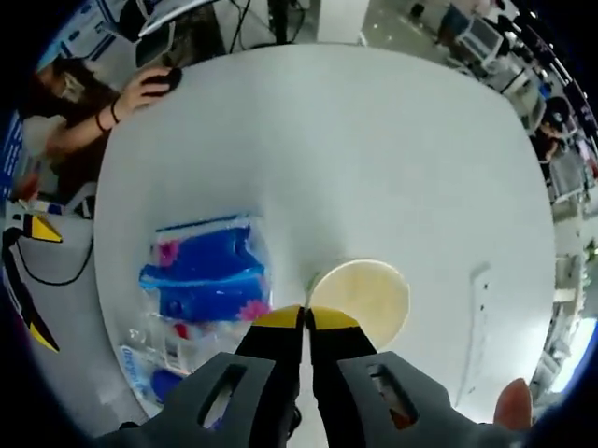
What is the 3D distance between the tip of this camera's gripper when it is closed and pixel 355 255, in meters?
0.085

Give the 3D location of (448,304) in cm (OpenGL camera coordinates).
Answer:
(18.8, -10.9, -18.9)

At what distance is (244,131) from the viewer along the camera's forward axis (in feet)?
0.722

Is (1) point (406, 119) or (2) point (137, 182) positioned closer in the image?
(2) point (137, 182)

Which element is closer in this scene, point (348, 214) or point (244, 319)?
point (244, 319)

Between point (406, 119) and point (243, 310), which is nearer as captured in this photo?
point (243, 310)

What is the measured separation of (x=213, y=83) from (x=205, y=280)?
0.290 meters

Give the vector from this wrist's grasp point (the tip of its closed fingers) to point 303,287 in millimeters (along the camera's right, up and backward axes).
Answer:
(-11, -11, -62)

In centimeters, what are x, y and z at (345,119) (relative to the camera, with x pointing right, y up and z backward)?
(5.5, 13.1, -22.9)

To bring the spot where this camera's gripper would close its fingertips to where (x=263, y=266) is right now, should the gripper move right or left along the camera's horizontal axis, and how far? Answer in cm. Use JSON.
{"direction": "left", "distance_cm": 4.3}

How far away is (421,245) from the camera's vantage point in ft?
0.663

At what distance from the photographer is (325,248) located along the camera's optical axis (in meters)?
0.198

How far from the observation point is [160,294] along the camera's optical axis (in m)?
0.161

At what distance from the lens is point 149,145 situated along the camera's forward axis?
21.4 cm

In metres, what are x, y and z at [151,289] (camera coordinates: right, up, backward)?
(-0.169, -0.078, -0.165)

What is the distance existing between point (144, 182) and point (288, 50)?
0.320m

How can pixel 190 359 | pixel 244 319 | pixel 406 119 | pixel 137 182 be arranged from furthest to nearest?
pixel 406 119, pixel 137 182, pixel 244 319, pixel 190 359

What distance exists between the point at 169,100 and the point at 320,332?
375mm

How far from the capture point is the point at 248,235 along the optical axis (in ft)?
0.590

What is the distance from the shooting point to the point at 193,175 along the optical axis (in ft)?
0.679

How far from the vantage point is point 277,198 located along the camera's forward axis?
0.206 m

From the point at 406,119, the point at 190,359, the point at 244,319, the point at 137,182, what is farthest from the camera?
the point at 406,119

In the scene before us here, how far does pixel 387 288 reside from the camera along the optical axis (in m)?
0.115

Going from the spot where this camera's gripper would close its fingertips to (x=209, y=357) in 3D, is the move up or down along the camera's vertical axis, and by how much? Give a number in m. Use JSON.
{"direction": "down", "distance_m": 0.062}

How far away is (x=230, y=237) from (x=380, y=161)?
190 millimetres

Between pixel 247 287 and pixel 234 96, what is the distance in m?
0.251

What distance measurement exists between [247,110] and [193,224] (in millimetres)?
160
